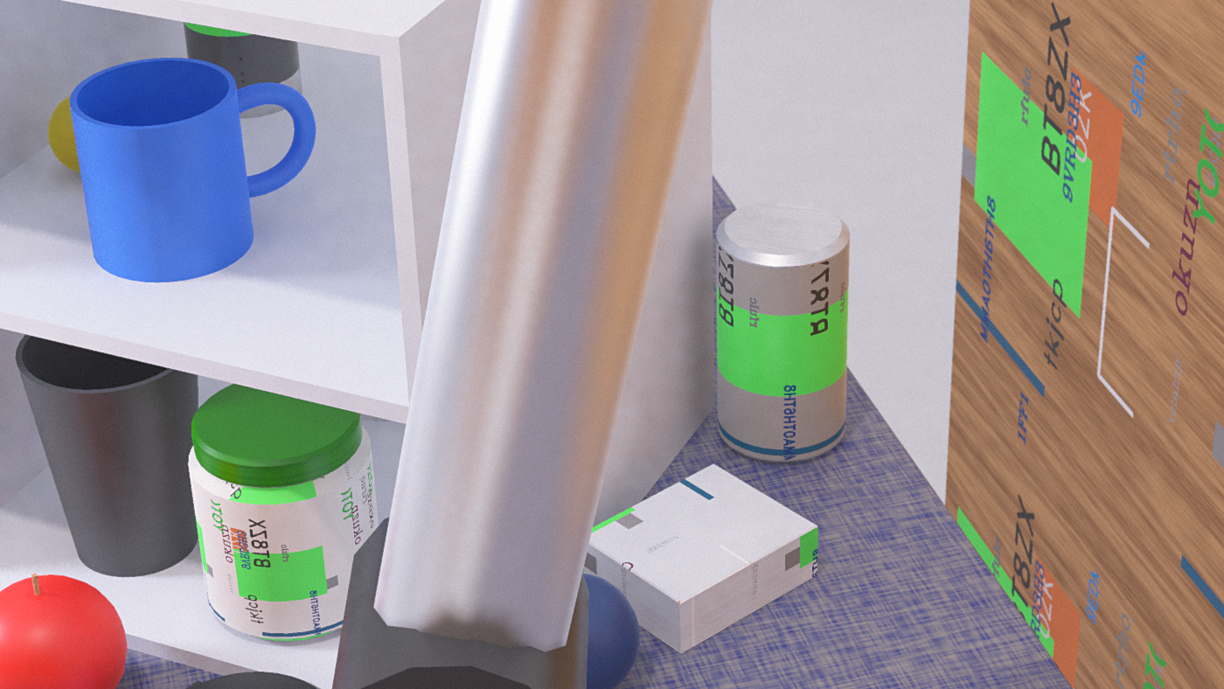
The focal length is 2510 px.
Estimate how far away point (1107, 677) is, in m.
1.561
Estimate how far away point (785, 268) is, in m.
1.216
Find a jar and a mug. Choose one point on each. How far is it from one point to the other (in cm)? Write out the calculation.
Jar: pixel (280, 510), depth ~ 110.7 cm
Mug: pixel (177, 170), depth ~ 108.2 cm
Difference across the image ~ 15.4 cm
Depth difference = 110.7 - 108.2 = 2.5 cm
Straight-line distance = sqrt(difference across the image**2 + depth difference**2) = sqrt(15.4**2 + 2.5**2) = 15.6 cm
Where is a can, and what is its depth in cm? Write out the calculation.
Position in the image: (782, 330)
Opposite edges: (782, 199), (782, 462)
Size in pixels = 462 - 199 = 263 px
Physical size ~ 13.3 cm
Distance from the camera = focal length * physical size / size in pixels = 2510 * 13.3 / 263 = 126.9 cm
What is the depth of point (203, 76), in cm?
112.7
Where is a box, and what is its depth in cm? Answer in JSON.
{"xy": [702, 555], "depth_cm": 116.4}
